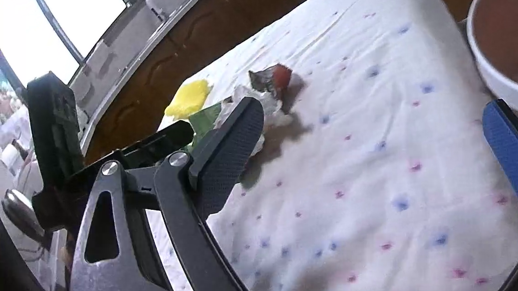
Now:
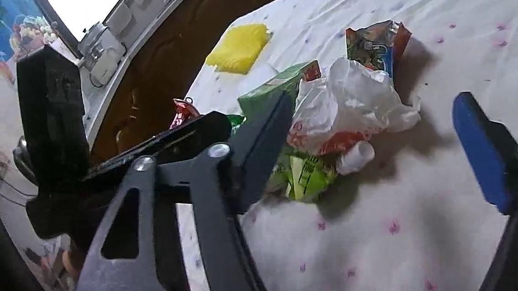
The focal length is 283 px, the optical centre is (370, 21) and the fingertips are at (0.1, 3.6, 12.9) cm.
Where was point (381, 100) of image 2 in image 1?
[270, 111]
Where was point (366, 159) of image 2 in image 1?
[260, 145]
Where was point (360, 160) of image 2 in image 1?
[256, 144]
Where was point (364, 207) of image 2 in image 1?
[264, 176]
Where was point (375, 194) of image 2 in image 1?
[270, 167]
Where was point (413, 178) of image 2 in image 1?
[289, 153]
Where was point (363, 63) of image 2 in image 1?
[261, 91]
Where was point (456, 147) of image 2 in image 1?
[312, 131]
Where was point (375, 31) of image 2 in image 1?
[268, 72]
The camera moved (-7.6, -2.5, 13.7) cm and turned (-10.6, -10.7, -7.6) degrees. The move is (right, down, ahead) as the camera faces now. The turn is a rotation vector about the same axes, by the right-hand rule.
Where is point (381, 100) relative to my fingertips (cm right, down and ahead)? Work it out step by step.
Match in image 1: (270, 111)
Lens distortion: too large to triangulate
Depth ≈ 16.1 cm
Right of the camera = (x - centre x) × depth / focal length = (381 - 370) × 16.1 / 283 = 0.6 cm
Down from the camera = (y - centre y) × depth / focal length = (100 - 21) × 16.1 / 283 = 4.5 cm
From the fingertips = (right, down, depth) - fingertips = (0.6, 4.5, 16.1) - (0.1, 3.6, 12.9) = (0.5, 0.9, 3.2) cm
Would the fingertips close on that exact spot? no
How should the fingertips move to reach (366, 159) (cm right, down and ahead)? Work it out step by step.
Match in image 1: (260, 145)
Lens distortion: large, but it has little effect on this depth
Without the rotation = (260, 145) rotated by (10.6, 10.7, 7.6) degrees = (311, 71)
Shift in y = 71 - 159 = -88 px
Pixels from centre = 71 - 21 = 50 px
Depth = (focal length × move down - pixels from centre × move ahead) / shift = (283 × (-2.5) - 50 × 13.7) / (-88) = (-707.5 - 685) / (-88) = -1392.5 / (-88) = 15.8 cm
Right of the camera ≈ -0.3 cm
Down from the camera ≈ 8.4 cm
From the fingertips = (right, down, depth) - fingertips = (-0.3, 8.4, 15.8) - (0.1, 3.6, 12.9) = (-0.4, 4.8, 2.9) cm
Would the fingertips close on that exact spot? no
